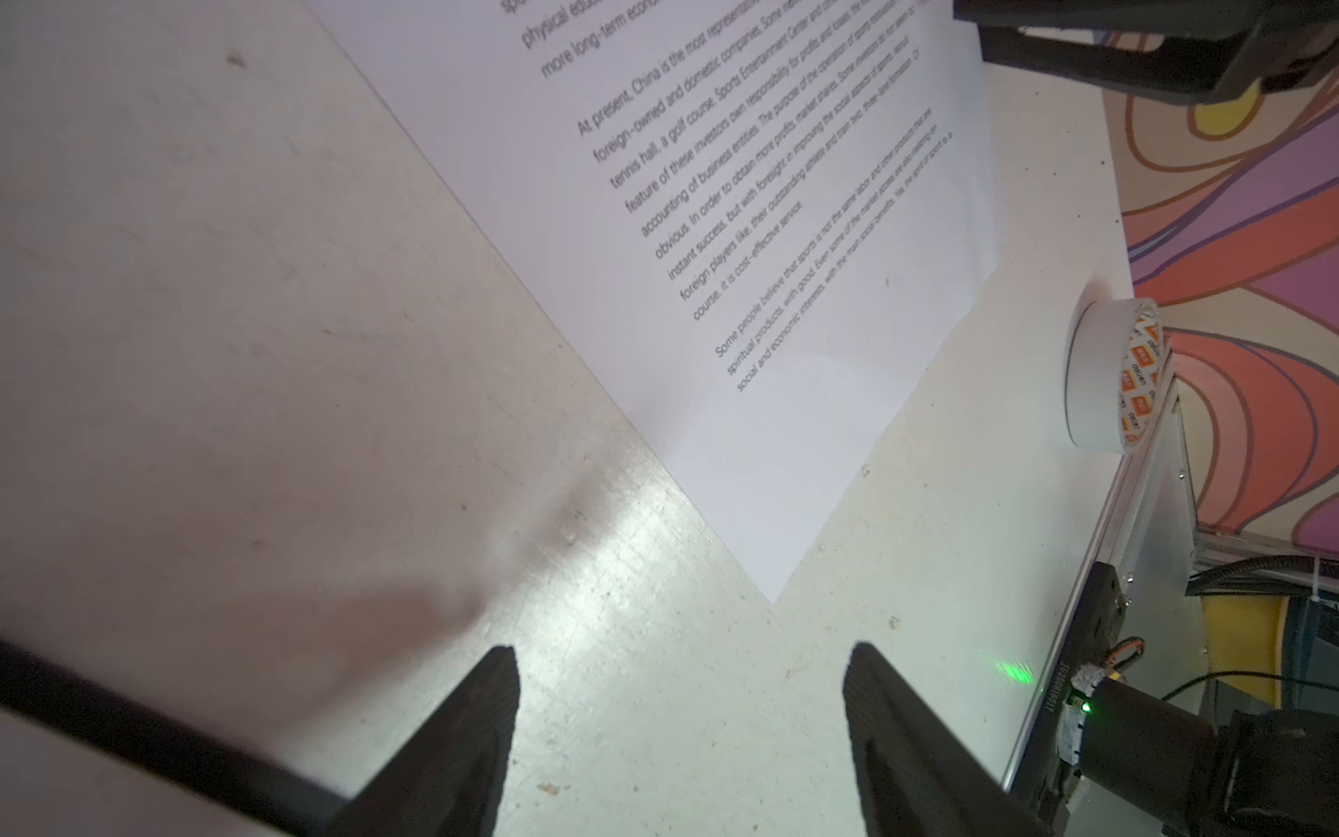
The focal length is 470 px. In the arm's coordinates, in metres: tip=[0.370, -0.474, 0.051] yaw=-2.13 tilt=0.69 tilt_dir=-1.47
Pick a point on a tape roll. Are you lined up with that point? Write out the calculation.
Tape roll: at (1118, 353)
Where the gripper would land if lowered straight down: (597, 612)
Offset right in the image ≈ 0.313 m
Offset up in the image ≈ 0.070 m
Image right, in the arm's axes = (cos(yaw), sin(yaw)) = (cos(-2.13), sin(-2.13)) = (-0.531, -0.848)
Image up, in the arm's axes = (-sin(yaw), cos(yaw)) = (0.848, -0.531)
Move = offset right × image right + offset up × image up = 0.313 × (-0.531, -0.848) + 0.070 × (0.848, -0.531) = (-0.107, -0.303) m
New position = tip + move = (0.370, -0.474) + (-0.107, -0.303) = (0.263, -0.777) m
Distance to move = √((-0.107)² + (-0.303)²) = 0.321 m
Lined up (within 0.02 m)? 0.321 ≥ 0.02, so no
